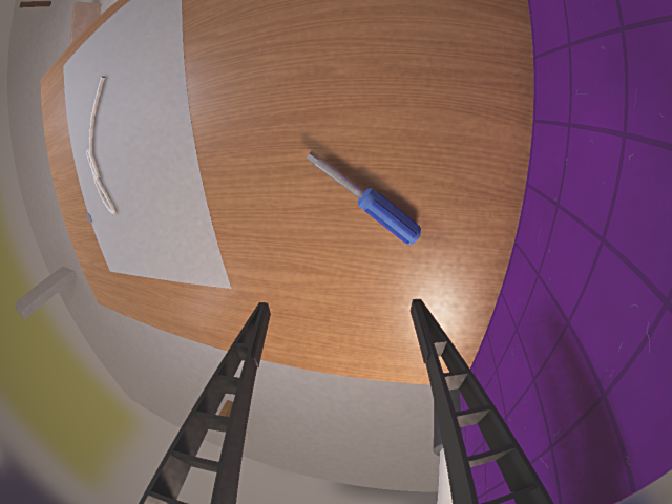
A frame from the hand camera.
Operator: Hey, which is nearer the camera, the screwdriver near column 373, row 203 or the point at column 294, row 385?
Robot: The screwdriver near column 373, row 203, I think.
Operator: What's the camera-distance offset of the point at column 368, row 437 beyond the point at column 354, row 214 in millimeters?
Robot: 1760 millimetres, approximately.
Operator: Which is nearer to us in this shot, the point at column 261, row 374 or the point at column 566, row 77?
Robot: the point at column 566, row 77
Operator: Let me know the depth of the point at column 131, row 302. I need it in millimeters.
Robot: The camera is 448 millimetres from the point at column 131, row 302.
Operator: Estimate how far from the lens the point at column 336, row 350 is. I need it in millimeters.
Robot: Somewhere near 351 millimetres.
Operator: What is the Euclidean distance between the point at column 566, row 77 and the screwdriver near column 373, row 203 in millimeters?
Robot: Just about 187 millimetres.
Operator: Measure the straight-line distance from the point at column 294, row 385 to the point at column 261, row 374. I need it in millimeters.
Robot: Roughly 260 millimetres in a straight line.
